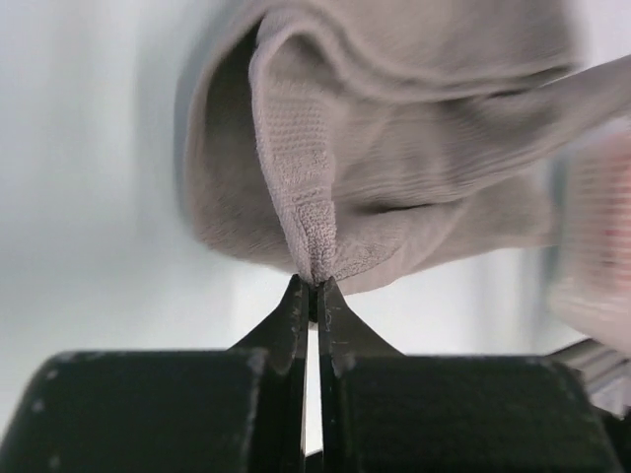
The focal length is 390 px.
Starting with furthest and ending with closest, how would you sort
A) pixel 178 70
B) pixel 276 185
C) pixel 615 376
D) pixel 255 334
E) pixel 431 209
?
pixel 615 376
pixel 431 209
pixel 178 70
pixel 276 185
pixel 255 334

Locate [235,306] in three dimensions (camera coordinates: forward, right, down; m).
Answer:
(0.216, -0.047, 0.038)

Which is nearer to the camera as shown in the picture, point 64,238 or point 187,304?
point 64,238

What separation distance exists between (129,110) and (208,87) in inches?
1.48

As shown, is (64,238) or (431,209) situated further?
(431,209)

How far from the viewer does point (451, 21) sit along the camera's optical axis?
10.30 inches

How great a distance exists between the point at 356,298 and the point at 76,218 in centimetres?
17.4

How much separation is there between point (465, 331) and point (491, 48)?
0.236 meters

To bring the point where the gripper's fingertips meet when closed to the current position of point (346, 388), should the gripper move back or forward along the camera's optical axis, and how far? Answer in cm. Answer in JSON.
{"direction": "back", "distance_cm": 11.5}

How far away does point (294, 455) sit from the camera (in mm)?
68

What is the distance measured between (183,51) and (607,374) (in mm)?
708

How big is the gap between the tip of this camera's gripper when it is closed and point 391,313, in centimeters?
15.8

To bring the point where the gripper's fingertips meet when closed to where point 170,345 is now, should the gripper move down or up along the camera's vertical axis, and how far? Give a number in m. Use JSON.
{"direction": "down", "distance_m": 0.037}

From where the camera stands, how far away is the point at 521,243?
376 mm

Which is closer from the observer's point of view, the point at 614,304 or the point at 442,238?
the point at 442,238

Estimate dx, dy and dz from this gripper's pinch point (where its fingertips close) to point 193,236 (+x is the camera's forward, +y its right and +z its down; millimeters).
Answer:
(49, -63, -18)

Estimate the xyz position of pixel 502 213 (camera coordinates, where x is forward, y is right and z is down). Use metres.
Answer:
(0.349, 0.166, -0.023)

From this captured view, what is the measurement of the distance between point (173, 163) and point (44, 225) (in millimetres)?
61

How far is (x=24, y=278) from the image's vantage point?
0.520ft

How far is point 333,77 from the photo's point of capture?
0.212 metres

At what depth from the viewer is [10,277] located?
0.156 meters

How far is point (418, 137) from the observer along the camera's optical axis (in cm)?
26.5

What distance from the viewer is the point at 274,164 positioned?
0.154 meters

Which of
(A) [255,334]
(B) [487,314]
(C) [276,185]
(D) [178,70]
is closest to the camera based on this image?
(A) [255,334]

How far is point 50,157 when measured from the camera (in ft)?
0.525

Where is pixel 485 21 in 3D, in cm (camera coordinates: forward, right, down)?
(27.4, 11.9, -15.6)

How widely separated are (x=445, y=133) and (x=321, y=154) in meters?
0.137
